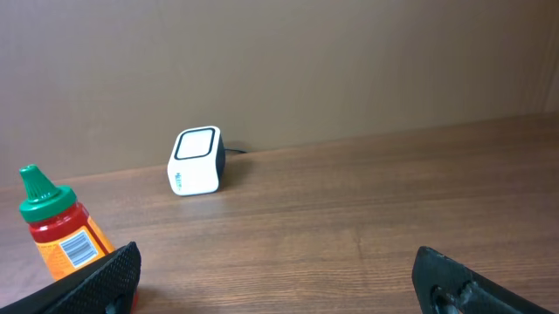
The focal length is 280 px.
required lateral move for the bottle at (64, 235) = Left
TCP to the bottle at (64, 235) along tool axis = 0.054 m
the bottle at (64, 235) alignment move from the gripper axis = Left 0.121 m; down 0.036 m
